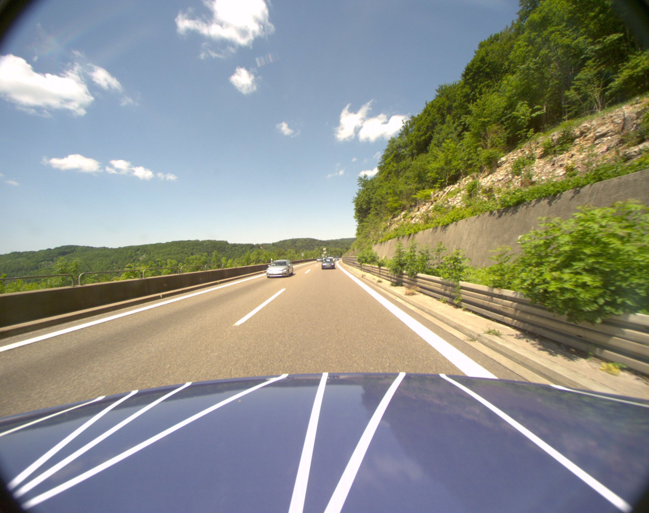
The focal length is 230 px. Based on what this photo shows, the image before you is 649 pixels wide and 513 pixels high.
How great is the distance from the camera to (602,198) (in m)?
4.53

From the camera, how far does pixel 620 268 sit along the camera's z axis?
7.91ft

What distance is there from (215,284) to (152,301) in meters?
5.11

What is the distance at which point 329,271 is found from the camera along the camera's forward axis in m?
25.8

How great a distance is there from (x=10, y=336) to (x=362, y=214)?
66.6m

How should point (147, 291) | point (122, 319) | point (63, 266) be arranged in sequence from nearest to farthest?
point (122, 319), point (147, 291), point (63, 266)

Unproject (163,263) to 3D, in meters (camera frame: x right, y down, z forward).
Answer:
(-18.70, 0.50, 26.19)

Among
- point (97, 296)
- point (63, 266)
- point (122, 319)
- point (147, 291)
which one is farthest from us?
point (63, 266)

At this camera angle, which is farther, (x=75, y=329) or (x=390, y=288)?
(x=390, y=288)

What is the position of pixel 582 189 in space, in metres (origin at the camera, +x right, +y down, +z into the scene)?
(5.52, -1.48, 4.90)

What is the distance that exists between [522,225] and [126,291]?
13.3m

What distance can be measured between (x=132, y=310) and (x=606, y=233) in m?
11.6

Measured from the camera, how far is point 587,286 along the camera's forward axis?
275 cm

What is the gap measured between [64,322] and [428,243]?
13.9 meters

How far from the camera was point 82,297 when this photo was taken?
278 inches

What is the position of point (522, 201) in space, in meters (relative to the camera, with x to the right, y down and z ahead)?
(5.52, -1.61, 6.39)

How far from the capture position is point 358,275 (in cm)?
1870

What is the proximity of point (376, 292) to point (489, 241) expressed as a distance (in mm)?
4557

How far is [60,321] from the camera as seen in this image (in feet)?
20.5

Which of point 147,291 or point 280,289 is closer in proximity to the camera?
point 147,291

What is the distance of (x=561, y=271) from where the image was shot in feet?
9.32

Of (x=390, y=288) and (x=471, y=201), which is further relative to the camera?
(x=471, y=201)

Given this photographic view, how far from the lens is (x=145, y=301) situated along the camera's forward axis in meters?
8.81
